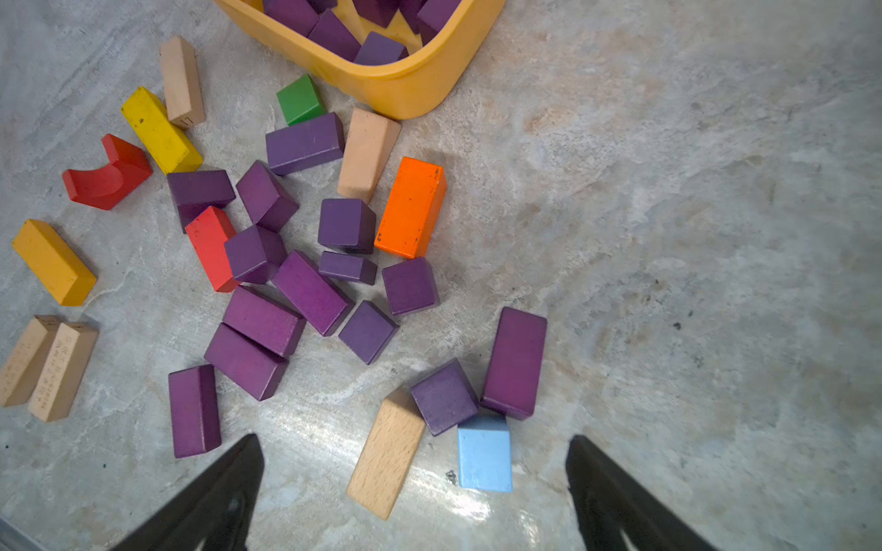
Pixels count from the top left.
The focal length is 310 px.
The lateral correction needed for the red block at 99,188 is to the left.
Ignoring sideways offset, the yellow bin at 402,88 is ahead of the fingertips along the approach axis by seventeen centimetres.
To line up with the purple cube at 516,358, the gripper must shift right.
The purple cube at 516,358 sits twenty-one centimetres from the camera.
The along-axis distance from the fingertips to the red block at 99,188 works out to twenty-two centimetres.
On the wrist cam picture, the yellow bin is away from where the fingers aim, vertically, by ten centimetres up.
